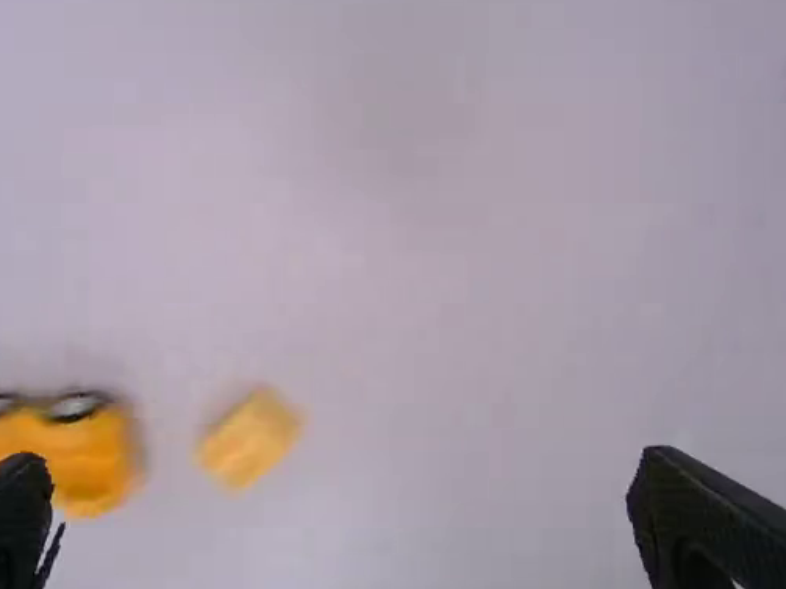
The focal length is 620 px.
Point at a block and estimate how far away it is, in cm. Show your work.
Pixel: (249, 438)
Opposite edges: (211, 475), (286, 400)
Size in the image = √((286 - 211)² + (475 - 400)²) = 106 px
Actual size ≈ 5.4 cm
Distance from the camera = focal length × actual size / size in the image = 620 × 5.4 / 106 = 31.6 cm
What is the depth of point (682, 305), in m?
0.291
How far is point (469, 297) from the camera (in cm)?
29.7
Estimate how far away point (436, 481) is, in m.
0.332
